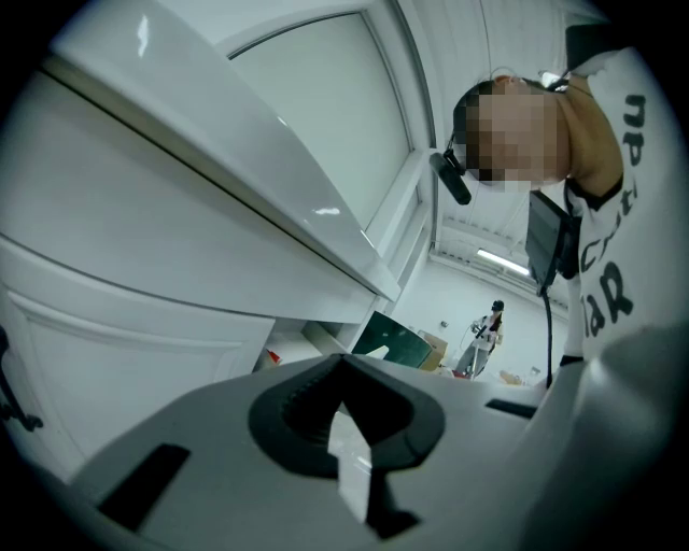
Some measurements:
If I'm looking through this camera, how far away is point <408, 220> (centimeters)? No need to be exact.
Somewhere near 235 cm.
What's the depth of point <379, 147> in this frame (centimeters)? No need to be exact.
The camera is 117 cm from point <379, 147>.
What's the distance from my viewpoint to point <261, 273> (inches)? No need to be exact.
Point <261, 273> sits about 6 in away.
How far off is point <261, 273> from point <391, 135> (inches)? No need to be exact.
roughly 70 in
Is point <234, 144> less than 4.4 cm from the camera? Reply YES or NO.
NO.
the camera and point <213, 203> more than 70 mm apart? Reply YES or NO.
YES.
